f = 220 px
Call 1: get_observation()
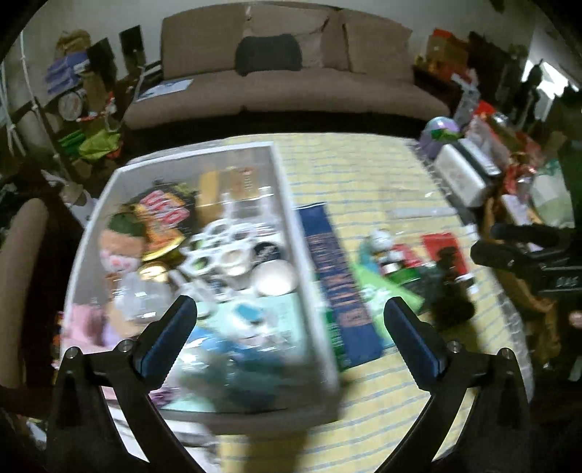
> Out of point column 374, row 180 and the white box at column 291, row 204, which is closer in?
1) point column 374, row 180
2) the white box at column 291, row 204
2)
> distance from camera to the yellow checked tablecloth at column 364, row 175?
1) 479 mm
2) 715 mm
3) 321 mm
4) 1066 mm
1)
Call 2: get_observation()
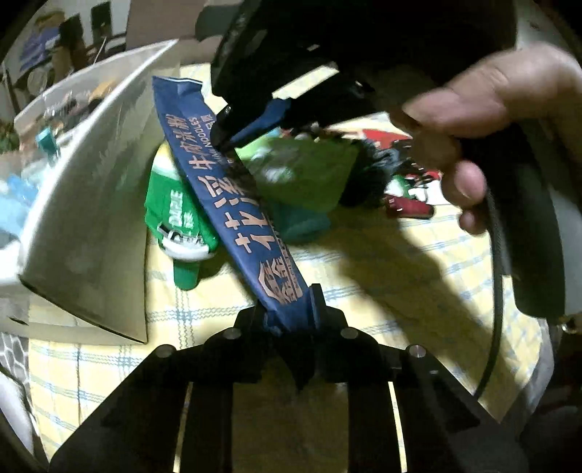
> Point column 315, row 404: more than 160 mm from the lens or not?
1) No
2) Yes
1)
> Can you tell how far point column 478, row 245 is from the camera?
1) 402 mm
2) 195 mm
2)
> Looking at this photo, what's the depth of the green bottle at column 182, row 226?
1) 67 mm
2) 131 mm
2)
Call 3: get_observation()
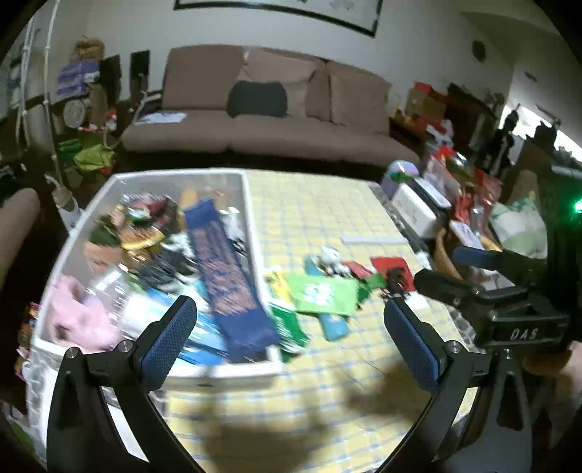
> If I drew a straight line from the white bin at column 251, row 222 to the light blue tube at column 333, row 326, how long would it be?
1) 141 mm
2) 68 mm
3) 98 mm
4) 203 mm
4)
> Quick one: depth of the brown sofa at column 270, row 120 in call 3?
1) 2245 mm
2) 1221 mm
2)
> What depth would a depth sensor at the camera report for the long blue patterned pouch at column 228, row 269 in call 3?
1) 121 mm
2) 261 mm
2)
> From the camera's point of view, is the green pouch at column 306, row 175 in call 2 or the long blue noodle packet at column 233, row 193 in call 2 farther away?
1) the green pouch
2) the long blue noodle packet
1)
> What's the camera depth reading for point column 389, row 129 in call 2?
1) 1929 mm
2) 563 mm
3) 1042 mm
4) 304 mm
4)
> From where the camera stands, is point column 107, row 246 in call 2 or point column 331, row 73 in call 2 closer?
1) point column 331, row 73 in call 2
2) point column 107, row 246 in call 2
2)
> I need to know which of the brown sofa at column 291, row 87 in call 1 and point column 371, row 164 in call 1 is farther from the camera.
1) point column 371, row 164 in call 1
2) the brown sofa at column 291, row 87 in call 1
2)
